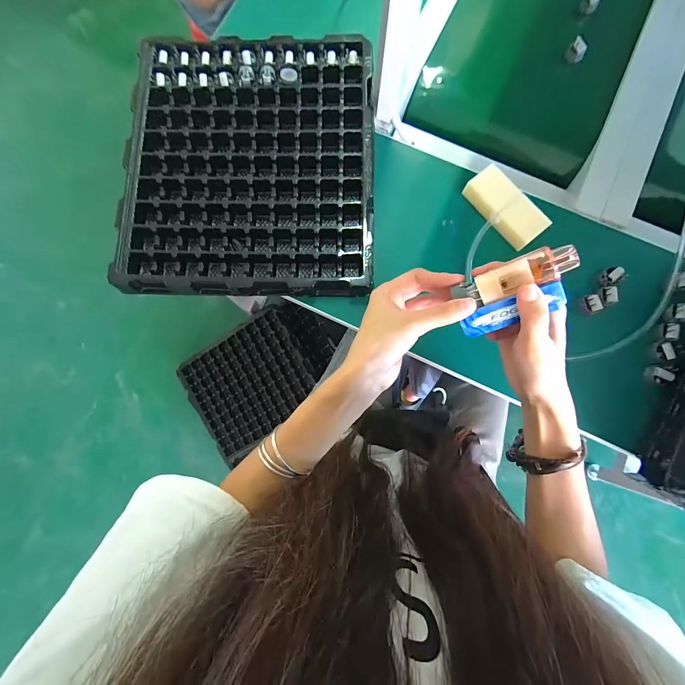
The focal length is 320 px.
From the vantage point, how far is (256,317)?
3.333 feet

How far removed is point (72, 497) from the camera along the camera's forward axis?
1.13 metres

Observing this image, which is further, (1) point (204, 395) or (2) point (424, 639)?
(1) point (204, 395)

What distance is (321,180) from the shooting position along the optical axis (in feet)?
1.52

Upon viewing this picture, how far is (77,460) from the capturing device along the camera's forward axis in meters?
1.12

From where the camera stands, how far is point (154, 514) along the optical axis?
0.27 metres

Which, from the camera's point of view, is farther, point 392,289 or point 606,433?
point 606,433

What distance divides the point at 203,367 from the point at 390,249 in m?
0.80

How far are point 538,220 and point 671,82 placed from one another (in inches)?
13.70

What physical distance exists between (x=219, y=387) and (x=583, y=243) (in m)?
0.99

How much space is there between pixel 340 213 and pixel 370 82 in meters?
0.21

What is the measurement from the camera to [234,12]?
1.746 ft

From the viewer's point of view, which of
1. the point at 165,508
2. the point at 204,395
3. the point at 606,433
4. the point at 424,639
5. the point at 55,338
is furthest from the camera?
the point at 55,338

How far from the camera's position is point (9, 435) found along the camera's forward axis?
1.19 m

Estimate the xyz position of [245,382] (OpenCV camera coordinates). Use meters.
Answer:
(-0.308, 0.127, 1.028)

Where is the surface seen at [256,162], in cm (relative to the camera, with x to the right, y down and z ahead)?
(-12.5, -26.3, 47.3)

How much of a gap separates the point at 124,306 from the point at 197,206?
0.93m

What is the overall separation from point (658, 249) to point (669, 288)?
2.19 inches

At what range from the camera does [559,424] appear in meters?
0.29

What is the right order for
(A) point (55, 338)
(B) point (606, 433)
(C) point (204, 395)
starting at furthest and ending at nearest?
(A) point (55, 338)
(C) point (204, 395)
(B) point (606, 433)

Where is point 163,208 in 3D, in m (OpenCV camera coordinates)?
(-0.257, -0.192, 0.466)

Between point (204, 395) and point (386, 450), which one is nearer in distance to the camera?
point (386, 450)

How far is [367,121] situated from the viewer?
1.559 feet
